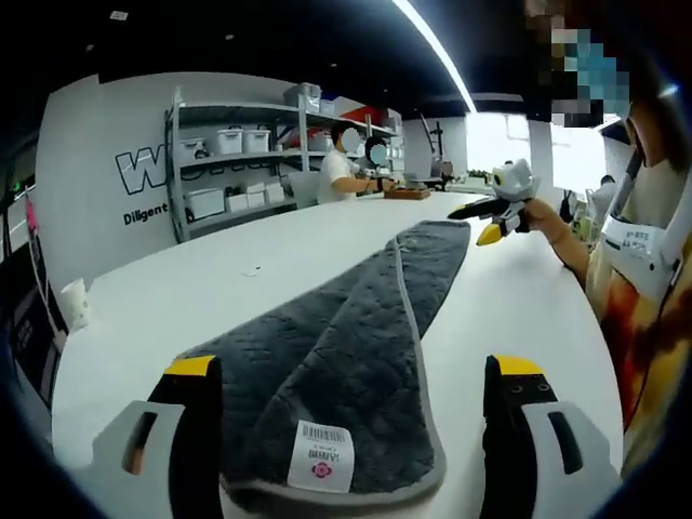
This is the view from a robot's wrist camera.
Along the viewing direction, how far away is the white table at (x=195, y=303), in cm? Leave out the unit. 31.1
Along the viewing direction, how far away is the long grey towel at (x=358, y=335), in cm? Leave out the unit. 21.8
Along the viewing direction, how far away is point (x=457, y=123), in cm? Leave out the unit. 484.1
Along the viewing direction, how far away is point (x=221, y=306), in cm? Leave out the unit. 30.2
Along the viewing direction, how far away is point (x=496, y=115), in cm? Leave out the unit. 405.1
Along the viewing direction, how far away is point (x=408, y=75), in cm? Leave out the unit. 313.5
